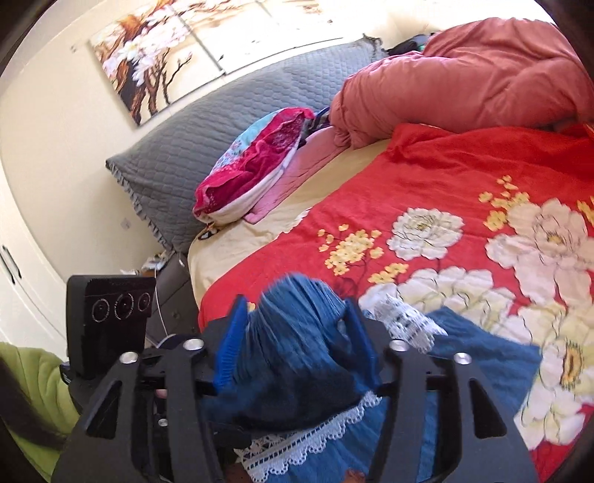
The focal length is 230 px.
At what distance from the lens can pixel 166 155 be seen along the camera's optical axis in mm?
890

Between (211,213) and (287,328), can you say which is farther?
(211,213)

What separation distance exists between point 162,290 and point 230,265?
60.5 centimetres

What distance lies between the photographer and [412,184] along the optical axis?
0.378m

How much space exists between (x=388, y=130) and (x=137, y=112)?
126.4 centimetres

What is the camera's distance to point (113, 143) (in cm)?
86.9

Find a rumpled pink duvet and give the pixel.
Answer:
(464, 82)

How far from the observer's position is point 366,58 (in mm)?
1238

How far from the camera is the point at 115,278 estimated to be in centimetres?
12.5

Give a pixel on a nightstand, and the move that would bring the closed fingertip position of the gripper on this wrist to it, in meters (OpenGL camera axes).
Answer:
[175, 297], offset (-0.553, -0.211, -0.796)

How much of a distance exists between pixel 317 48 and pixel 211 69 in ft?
2.778

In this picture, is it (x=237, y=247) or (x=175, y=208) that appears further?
(x=175, y=208)

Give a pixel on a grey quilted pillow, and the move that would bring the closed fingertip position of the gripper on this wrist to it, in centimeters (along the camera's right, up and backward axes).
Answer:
[208,138], offset (-42.0, 54.9, -83.2)

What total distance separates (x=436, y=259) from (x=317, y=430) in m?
0.220

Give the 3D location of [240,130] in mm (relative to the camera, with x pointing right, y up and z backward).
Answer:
(-273, 561, -1011)

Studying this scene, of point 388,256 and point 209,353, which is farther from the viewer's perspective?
point 388,256

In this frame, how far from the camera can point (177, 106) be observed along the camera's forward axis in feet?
3.288

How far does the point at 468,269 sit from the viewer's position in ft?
0.632

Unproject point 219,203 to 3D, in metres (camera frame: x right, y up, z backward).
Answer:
(-0.242, 0.130, -0.694)

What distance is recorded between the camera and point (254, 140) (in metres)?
0.823
